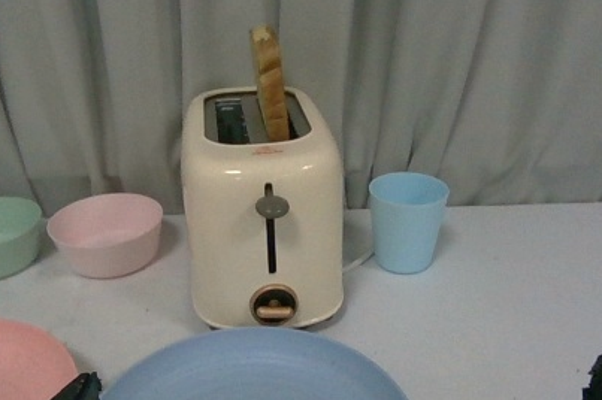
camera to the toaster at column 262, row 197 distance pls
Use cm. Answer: Somewhere near 44.4 centimeters.
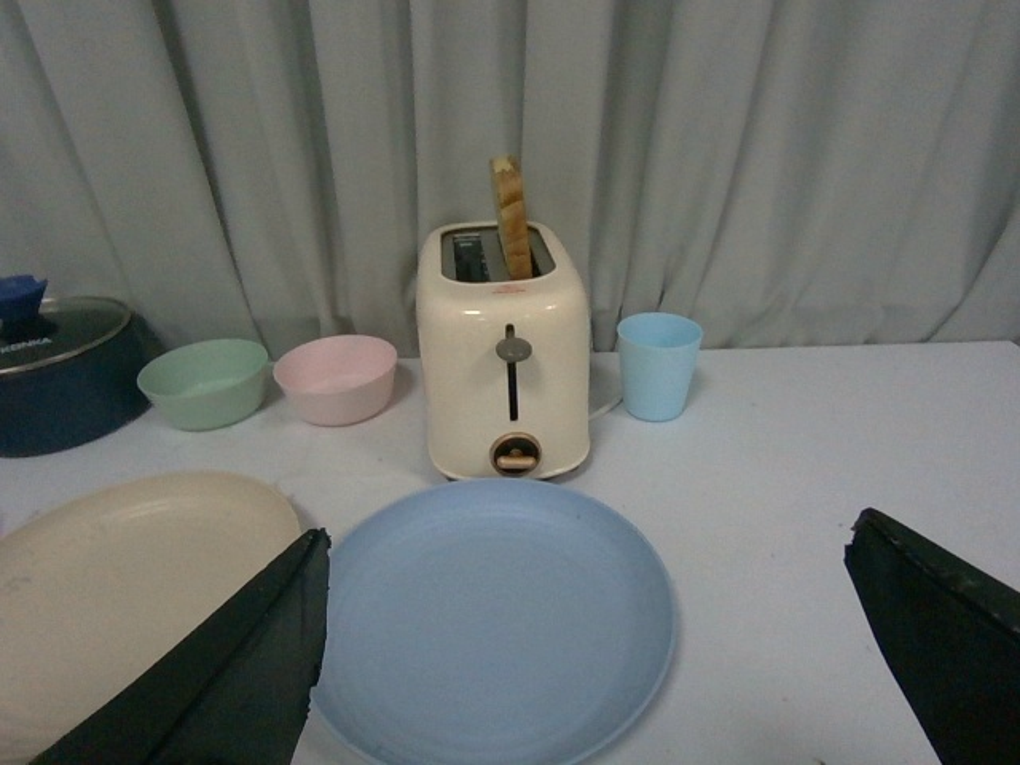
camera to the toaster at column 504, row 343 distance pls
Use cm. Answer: Somewhere near 43.0 centimeters.
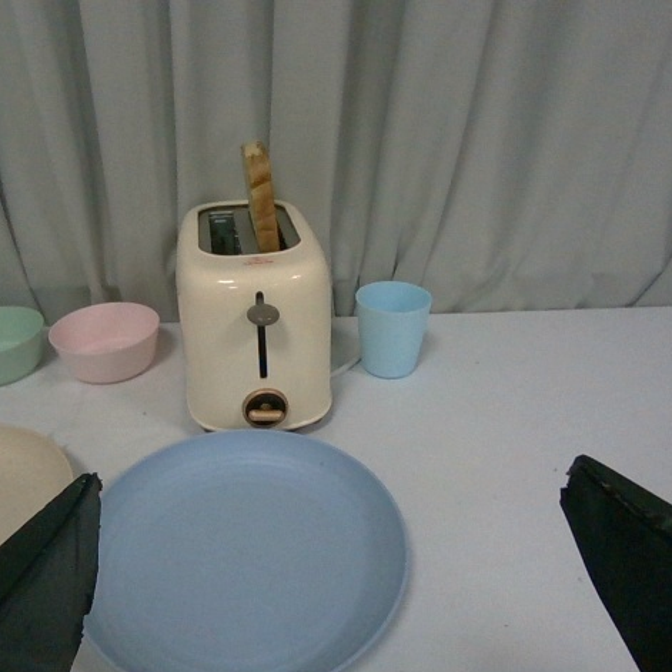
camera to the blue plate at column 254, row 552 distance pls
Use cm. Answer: Somewhere near 40.3 centimeters.
